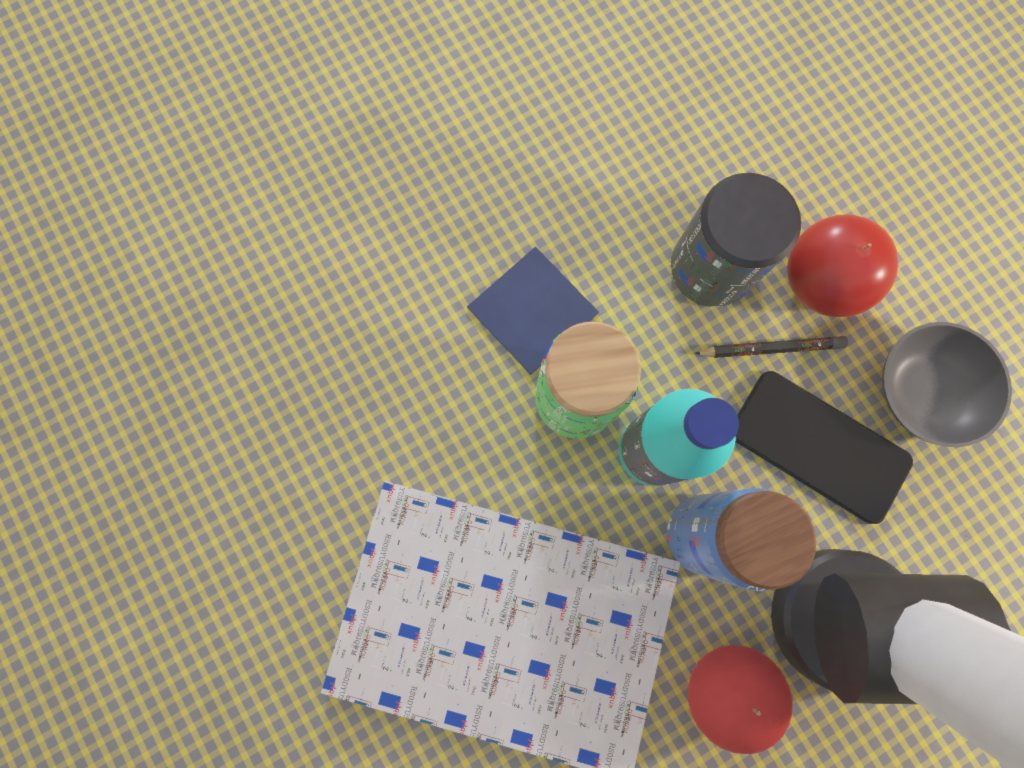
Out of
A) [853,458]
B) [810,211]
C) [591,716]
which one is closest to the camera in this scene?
[591,716]

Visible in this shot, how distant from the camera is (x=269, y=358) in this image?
0.632 metres

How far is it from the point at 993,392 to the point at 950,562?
5.66 inches

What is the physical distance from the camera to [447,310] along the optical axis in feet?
2.102

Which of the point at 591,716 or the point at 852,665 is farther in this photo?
the point at 591,716

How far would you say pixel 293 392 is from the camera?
2.057 ft

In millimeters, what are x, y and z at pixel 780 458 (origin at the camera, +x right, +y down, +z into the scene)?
(221, 61, 611)

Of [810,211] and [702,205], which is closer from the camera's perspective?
[702,205]

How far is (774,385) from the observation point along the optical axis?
622 millimetres

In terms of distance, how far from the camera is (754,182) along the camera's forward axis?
0.545 m

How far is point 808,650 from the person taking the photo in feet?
1.833

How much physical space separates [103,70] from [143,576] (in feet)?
1.496

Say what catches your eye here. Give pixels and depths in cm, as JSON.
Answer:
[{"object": "tile", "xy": [531, 308], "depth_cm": 63.7}, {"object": "pencil", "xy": [775, 347], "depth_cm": 62.6}]

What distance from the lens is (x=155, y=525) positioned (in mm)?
607

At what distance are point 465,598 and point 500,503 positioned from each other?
80 millimetres

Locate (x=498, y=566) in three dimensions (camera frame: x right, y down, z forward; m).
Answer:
(-0.011, 0.144, 0.587)

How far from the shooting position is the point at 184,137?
668 mm

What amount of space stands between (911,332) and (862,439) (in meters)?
0.096
